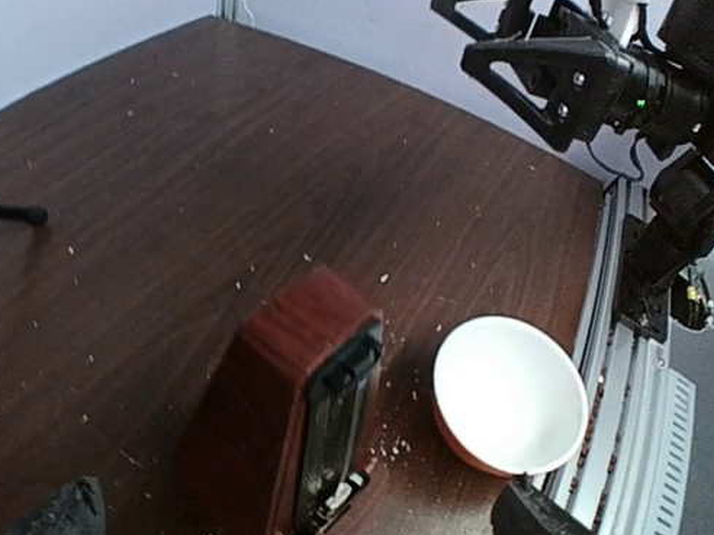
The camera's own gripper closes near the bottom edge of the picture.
Is the white bowl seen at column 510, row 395 found on the right side of the jaws from the camera's view? Return JSON. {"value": true}
How big is the sideways gap from the hand to the metronome, and which way? Answer in cm. Return JSON. Count right as positive. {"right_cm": -0.7}
If the gripper moves 8 centimetres in the direction it points, is it still short of the white bowl, or not? Return JSON. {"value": true}
The metronome — how far ahead of the fingertips along the approach axis? Answer in cm. Return JSON. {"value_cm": 4.7}
